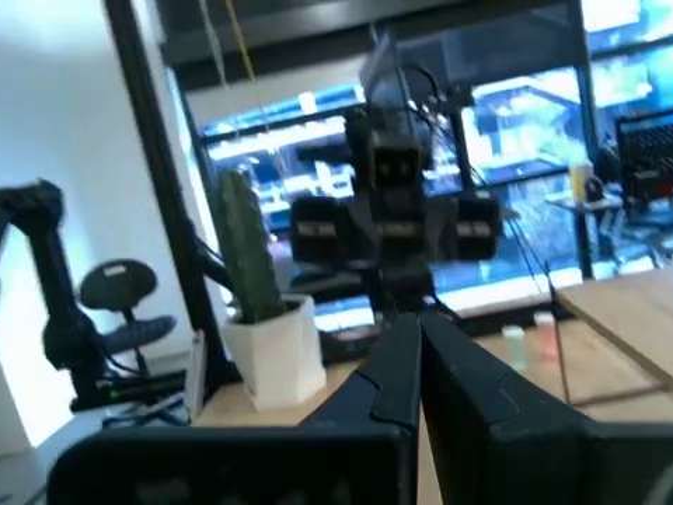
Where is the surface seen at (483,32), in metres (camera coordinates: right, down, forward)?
(1.161, -1.739, 3.497)

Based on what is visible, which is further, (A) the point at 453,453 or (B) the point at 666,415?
(B) the point at 666,415

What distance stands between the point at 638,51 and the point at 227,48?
10.682 feet

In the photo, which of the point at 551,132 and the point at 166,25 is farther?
the point at 166,25

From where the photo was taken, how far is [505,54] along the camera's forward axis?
3.496 meters

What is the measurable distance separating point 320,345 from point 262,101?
3329 mm

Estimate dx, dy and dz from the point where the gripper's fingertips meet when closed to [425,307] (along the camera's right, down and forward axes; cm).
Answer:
(13.6, 7.8, 68.0)

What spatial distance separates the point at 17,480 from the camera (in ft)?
8.128

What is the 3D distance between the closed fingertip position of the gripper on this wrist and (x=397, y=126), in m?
0.377

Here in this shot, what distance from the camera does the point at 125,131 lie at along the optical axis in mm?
3287

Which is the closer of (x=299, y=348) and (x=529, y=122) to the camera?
(x=299, y=348)

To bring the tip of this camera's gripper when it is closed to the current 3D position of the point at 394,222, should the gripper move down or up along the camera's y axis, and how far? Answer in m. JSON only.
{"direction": "up", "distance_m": 0.046}

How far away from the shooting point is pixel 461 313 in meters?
0.851

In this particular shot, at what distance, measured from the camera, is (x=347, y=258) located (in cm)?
42.2

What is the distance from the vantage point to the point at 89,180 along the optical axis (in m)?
3.331

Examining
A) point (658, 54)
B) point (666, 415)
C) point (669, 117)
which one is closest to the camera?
point (666, 415)

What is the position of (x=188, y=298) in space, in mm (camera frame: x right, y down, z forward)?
(-249, 77, 800)

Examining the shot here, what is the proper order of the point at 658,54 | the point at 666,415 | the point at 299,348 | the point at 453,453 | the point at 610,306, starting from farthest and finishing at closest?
the point at 658,54 > the point at 299,348 > the point at 666,415 > the point at 610,306 > the point at 453,453

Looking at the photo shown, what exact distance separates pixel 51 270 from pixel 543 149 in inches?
142.09

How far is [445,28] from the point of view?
353.5cm

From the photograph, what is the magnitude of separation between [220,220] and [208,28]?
3.627m

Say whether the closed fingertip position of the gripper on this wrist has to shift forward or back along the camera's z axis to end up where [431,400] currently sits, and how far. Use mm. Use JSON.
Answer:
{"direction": "back", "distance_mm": 20}

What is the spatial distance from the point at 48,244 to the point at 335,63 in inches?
129.07

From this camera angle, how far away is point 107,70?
323.6cm

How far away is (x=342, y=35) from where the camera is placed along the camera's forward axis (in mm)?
3632

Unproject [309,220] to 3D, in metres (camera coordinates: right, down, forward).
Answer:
(-0.024, -0.029, 0.419)

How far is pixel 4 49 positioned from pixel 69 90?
376 mm
